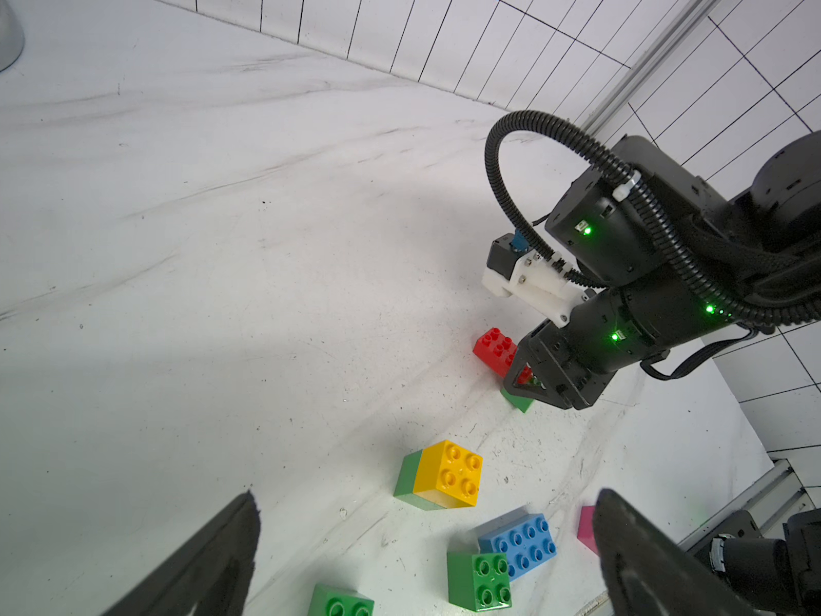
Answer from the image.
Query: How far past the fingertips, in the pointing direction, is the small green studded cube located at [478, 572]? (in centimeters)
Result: Estimated 7.9 cm.
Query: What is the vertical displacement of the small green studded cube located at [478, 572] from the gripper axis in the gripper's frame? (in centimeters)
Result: Roughly 17.9 cm down.
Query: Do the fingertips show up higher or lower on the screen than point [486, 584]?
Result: The fingertips are higher in the image.
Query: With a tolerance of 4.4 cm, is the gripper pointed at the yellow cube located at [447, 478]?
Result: no
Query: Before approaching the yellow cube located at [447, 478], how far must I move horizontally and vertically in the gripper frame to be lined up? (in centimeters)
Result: It's 2.4 cm right and 10.7 cm down in the gripper's frame.
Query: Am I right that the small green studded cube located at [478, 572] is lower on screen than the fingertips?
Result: Yes.
